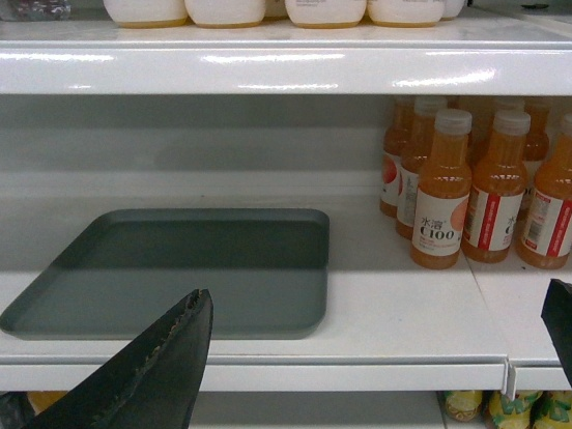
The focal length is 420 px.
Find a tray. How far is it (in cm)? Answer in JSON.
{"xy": [84, 286], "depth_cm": 49.8}
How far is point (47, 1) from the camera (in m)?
0.39
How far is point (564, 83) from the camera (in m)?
0.27
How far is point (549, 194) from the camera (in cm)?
49.5
